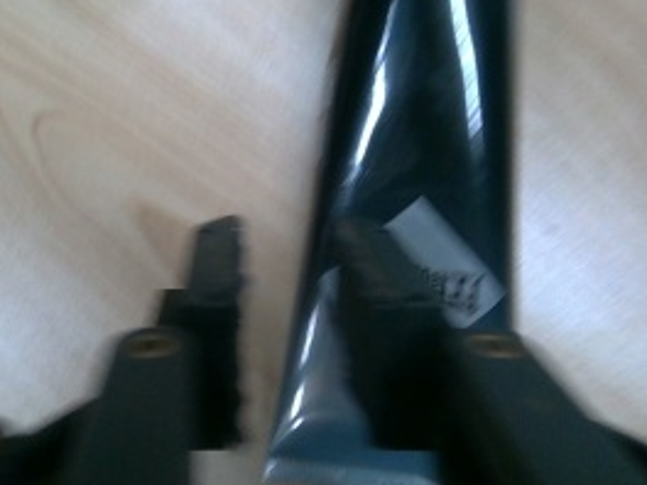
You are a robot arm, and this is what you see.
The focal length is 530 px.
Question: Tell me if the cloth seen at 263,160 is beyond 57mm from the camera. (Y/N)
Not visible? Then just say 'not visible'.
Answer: not visible

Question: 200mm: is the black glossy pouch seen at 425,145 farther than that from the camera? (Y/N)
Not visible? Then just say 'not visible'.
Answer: N.

